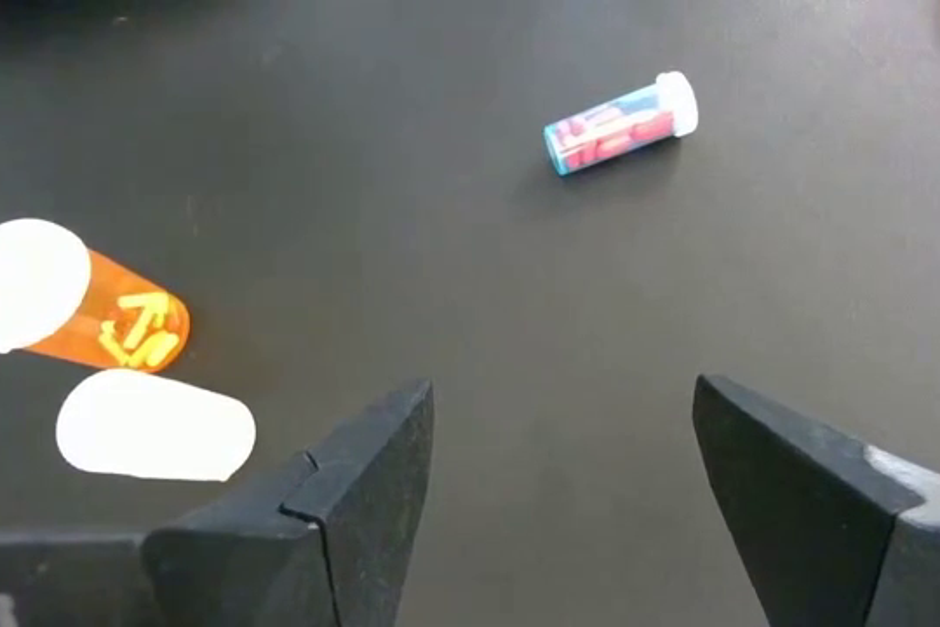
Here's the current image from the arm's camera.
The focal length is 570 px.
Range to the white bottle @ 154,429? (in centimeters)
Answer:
18.0 centimeters
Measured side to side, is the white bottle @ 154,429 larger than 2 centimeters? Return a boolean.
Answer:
true
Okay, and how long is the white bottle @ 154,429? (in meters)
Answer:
0.067 meters
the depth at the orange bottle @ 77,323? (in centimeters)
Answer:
19.2 centimeters
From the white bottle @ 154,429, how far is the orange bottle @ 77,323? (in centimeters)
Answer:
4.9 centimeters
